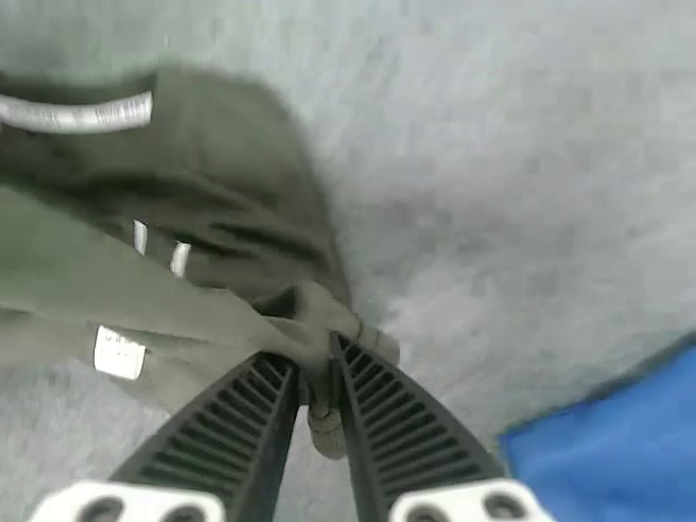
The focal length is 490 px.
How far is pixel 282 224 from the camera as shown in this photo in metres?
0.253

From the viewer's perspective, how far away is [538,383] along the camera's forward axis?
11.81 inches

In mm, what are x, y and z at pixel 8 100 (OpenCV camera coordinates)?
(-182, -84, 253)

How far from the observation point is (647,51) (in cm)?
30.5

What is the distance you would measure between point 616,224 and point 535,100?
0.298ft

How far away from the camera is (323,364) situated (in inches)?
5.01

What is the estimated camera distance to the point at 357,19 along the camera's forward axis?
281mm

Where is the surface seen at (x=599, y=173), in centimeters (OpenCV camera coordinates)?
(14.8, -5.4, 30.1)

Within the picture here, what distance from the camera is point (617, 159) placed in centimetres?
30.3

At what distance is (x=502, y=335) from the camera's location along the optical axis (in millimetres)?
296

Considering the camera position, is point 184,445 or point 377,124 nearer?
point 184,445

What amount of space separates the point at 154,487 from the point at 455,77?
10.68 inches

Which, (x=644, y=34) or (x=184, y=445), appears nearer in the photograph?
(x=184, y=445)

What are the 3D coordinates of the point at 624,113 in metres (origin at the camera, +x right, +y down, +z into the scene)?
(0.164, -0.091, 0.303)

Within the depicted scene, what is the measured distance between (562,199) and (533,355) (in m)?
0.096

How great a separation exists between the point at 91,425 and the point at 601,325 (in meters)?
0.302

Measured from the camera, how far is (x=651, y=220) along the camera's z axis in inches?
12.08

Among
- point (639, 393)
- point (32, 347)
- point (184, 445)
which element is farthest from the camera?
point (639, 393)

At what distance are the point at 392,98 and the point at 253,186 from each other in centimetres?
9.7

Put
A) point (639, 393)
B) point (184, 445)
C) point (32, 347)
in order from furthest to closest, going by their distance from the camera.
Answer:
point (639, 393)
point (32, 347)
point (184, 445)

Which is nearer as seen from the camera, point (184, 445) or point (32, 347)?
point (184, 445)

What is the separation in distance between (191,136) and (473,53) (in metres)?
0.168

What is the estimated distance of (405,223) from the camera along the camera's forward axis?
0.286m
